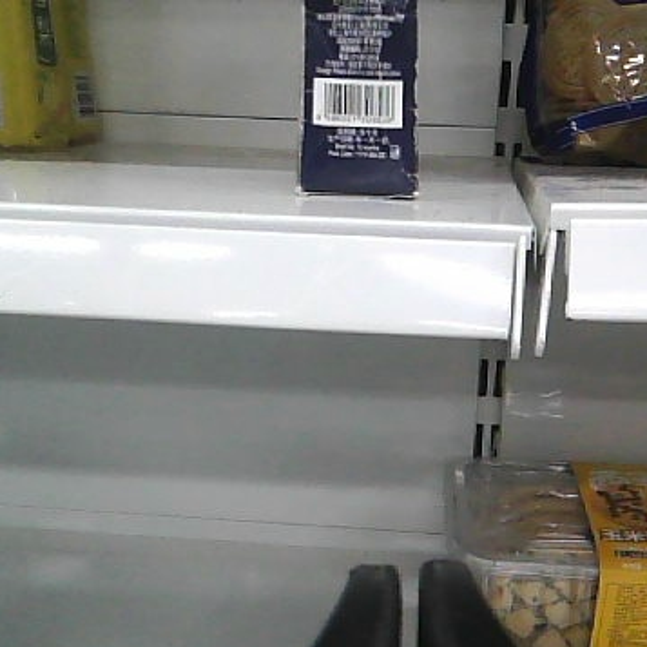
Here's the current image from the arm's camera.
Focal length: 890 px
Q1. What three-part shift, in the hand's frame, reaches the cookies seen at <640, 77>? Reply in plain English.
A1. 5.0 inches to the right, 2.4 inches up and 15.4 inches forward in the gripper frame.

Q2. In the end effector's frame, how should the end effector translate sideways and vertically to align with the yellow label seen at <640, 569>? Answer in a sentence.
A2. Move the gripper 5.3 inches to the right and 7.6 inches down.

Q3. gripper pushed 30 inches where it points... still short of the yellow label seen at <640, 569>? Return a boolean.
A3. False

